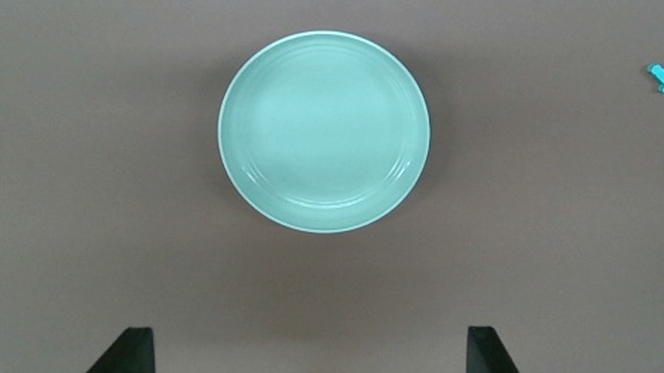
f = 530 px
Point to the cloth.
I don't see any cloth in this image.

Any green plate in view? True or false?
true

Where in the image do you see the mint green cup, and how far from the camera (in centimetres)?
I can't tell, because I don't see any mint green cup.

